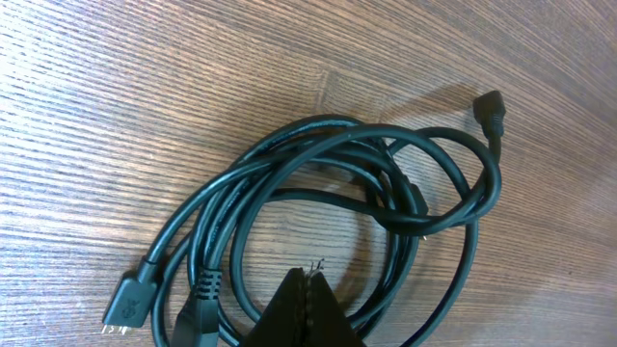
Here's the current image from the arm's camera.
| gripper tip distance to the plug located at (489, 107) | 0.150 m. |
